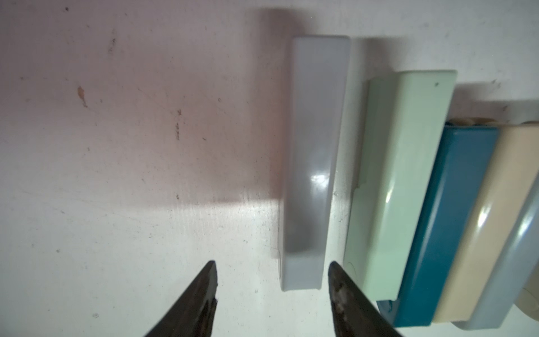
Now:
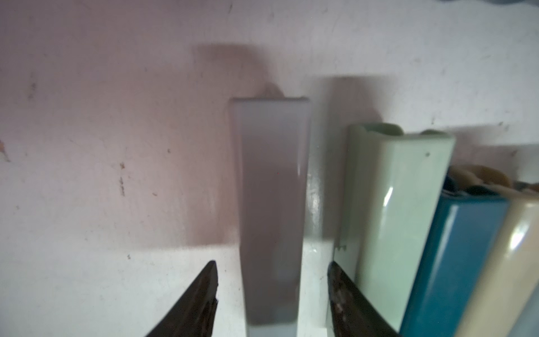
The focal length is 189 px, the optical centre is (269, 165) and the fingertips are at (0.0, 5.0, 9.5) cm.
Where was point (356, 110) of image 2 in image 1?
[375, 67]
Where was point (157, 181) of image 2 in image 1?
[207, 127]
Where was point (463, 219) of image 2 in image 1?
[461, 148]
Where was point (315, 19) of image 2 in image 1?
out of view
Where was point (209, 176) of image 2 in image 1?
[250, 124]
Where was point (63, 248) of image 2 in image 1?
[122, 188]
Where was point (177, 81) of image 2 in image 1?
[231, 38]
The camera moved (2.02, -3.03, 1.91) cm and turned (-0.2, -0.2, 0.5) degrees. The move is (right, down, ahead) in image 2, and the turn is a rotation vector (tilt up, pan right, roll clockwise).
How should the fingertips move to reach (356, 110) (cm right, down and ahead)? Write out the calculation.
In image 1: (375, 67)
Lens distortion: small
With the camera's turn undone = (375, 67) rotated by (0.2, 0.2, -0.5) degrees = (375, 65)
Disparity in y = 65 − 110 = -45 px
Pixels from centre = 65 − 165 = -100 px
Depth = (focal length × move down − pixels from centre × move ahead) / disparity = (189 × (-3.03) − (-100) × 1.91) / (-45) = (-572.67 − (-191)) / (-45) = -381.67 / (-45) = 8.5 cm
Right of the camera ≈ 3.9 cm
Down from the camera ≈ -2.3 cm
Offset = (right, down, depth) − fingertips = (3.9, -2.3, 8.5) − (0.0, 5.0, 9.5) = (3.9, -7.3, -1.0) cm
Between the fingers? no
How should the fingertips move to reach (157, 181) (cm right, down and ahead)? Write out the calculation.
In image 1: (207, 127)
Lens distortion: small
With the camera's turn undone = (207, 127) rotated by (0.2, 0.2, -0.5) degrees = (207, 127)
Disparity in y = 127 − 181 = -54 px
Pixels from centre = 127 − 165 = -38 px
Depth = (focal length × move down − pixels from centre × move ahead) / disparity = (189 × (-3.03) − (-38) × 1.91) / (-54) = (-572.67 − (-72.58)) / (-54) = -500.09 / (-54) = 9.3 cm
Right of the camera = (x − centre x) × depth / focal length = (157 − 269) × 9.3 / 189 = -5.5 cm
Down from the camera = (y − centre y) × depth / focal length = (181 − 165) × 9.3 / 189 = 0.8 cm
Offset = (right, down, depth) − fingertips = (-5.5, 0.8, 9.3) − (0.0, 5.0, 9.5) = (-5.5, -4.2, -0.2) cm
Between the fingers? no
